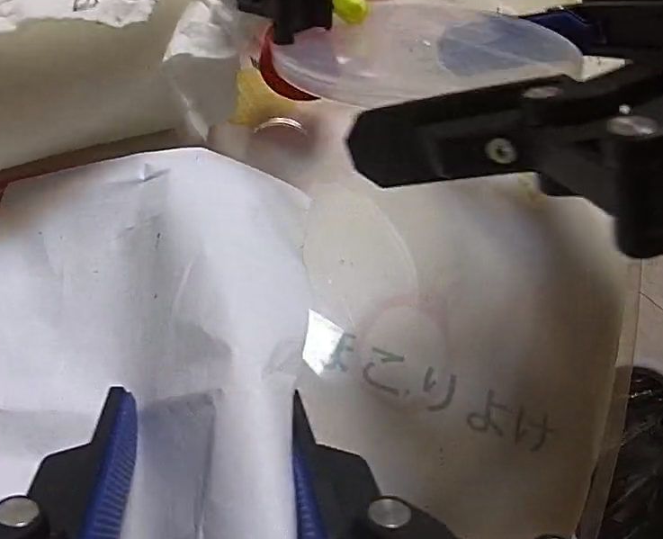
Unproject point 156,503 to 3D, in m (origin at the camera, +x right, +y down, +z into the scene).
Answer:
(-0.036, 0.050, 0.107)

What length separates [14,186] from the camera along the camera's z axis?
15.3cm

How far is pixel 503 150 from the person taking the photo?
0.340 feet

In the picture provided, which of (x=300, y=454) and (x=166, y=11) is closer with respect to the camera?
(x=300, y=454)

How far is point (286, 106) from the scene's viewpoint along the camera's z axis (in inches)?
8.48

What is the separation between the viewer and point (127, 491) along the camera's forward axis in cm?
9.8

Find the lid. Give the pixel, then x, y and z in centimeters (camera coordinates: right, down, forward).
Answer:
(426, 56), at (2.7, -5.6, 13.9)

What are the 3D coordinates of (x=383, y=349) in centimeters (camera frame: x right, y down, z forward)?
(1.6, 2.3, 16.2)

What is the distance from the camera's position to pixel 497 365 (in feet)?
0.555

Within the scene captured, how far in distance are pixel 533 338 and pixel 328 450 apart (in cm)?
10.6

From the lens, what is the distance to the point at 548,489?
149 millimetres

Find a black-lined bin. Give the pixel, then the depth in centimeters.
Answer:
(660,501), 47.6 centimeters

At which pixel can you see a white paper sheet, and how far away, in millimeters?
[129,294], 133 millimeters

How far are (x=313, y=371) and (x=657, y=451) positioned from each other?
1.691 ft

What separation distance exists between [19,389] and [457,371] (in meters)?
0.124

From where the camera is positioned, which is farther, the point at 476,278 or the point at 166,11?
the point at 476,278

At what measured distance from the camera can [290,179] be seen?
0.191 metres

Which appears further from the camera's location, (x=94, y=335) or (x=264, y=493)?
(x=94, y=335)

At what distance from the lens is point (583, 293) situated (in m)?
0.199

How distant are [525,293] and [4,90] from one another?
7.02 inches
